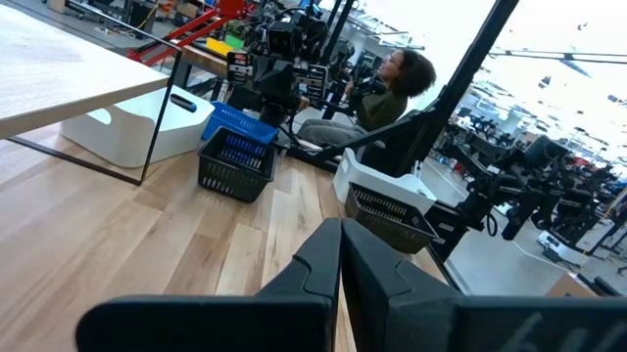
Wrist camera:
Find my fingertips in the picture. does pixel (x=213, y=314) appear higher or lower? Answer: lower
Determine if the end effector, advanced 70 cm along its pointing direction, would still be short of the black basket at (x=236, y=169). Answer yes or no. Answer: no
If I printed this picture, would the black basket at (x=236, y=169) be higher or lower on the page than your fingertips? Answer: higher
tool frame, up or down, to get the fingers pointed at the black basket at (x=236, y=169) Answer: down
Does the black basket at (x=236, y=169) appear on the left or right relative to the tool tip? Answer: left
